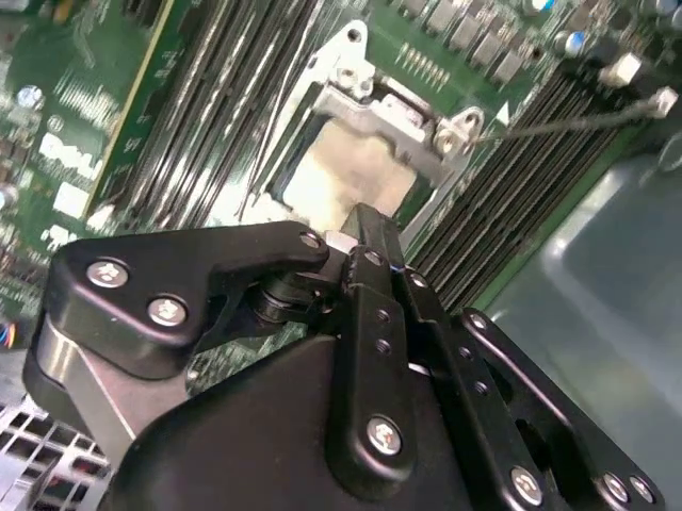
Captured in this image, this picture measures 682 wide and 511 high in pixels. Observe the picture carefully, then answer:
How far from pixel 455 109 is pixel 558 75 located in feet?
0.133

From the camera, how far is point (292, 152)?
0.554 ft

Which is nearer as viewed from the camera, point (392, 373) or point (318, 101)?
point (392, 373)

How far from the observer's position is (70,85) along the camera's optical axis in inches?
6.32

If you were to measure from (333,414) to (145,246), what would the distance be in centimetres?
4.7

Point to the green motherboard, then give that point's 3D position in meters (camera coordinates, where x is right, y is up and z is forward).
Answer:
(97,86), at (-0.093, 0.064, 0.161)

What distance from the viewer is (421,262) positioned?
19.5cm

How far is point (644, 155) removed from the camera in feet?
0.566

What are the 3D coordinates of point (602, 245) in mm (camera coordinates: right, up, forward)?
(108, 3, 172)

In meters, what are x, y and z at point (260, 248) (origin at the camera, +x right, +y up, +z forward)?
(-0.019, 0.001, 0.099)

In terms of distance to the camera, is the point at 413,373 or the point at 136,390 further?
the point at 413,373

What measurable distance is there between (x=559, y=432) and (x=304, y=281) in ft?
0.226

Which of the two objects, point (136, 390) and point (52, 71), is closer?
point (136, 390)

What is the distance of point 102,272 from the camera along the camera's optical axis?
6.9 centimetres

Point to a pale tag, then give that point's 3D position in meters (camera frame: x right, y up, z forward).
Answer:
[74, 198], at (-0.114, 0.024, 0.179)

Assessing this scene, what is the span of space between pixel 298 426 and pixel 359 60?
0.136m

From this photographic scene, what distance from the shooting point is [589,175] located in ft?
0.597

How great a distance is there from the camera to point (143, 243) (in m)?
0.081

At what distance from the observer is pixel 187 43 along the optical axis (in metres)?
0.149
